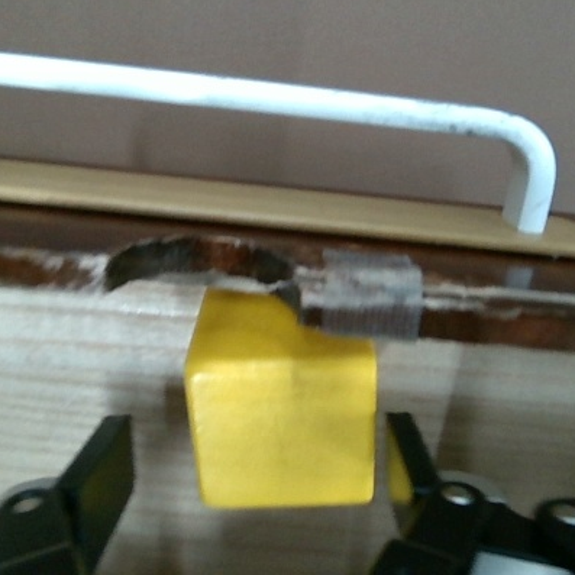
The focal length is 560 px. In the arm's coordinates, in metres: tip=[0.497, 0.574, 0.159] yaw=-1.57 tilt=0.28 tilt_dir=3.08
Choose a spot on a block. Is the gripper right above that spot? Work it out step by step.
Block: at (283, 407)
Spot straight below the gripper: (259, 433)
Error right in the image ≈ 0.007 m
Error up in the image ≈ 0.020 m
Image right, in the arm's axes = (cos(yaw), sin(yaw)) = (cos(-1.57), sin(-1.57)) = (0.001, -1.000)
Image up, in the arm's axes = (-sin(yaw), cos(yaw)) = (1.000, 0.001)
Move = error right * image right + error up * image up = 0.007 * (0.001, -1.000) + 0.020 * (1.000, 0.001) = (0.020, -0.007) m
Target = tip + move = (0.497, 0.574) + (0.020, -0.007) = (0.517, 0.567) m
Length of the move = sqrt(0.020^2 + (-0.007)^2) = 0.021 m
Lined up (within 0.02 m)? 0.021 >= 0.02, so no
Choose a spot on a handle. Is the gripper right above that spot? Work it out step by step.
Handle: at (236, 99)
Spot straight below the gripper: (259, 433)
Error right in the image ≈ -0.003 m
Error up in the image ≈ 0.096 m
Image right, in the arm's axes = (cos(yaw), sin(yaw)) = (cos(-1.57), sin(-1.57)) = (0.001, -1.000)
Image up, in the arm's axes = (-sin(yaw), cos(yaw)) = (1.000, 0.001)
Move = error right * image right + error up * image up = -0.003 * (0.001, -1.000) + 0.096 * (1.000, 0.001) = (0.096, 0.003) m
Target = tip + move = (0.497, 0.574) + (0.096, 0.003) = (0.593, 0.577) m
Length of the move = sqrt(0.096^2 + 0.003^2) = 0.096 m
Lined up (within 0.02 m)? 0.096 >= 0.02, so no
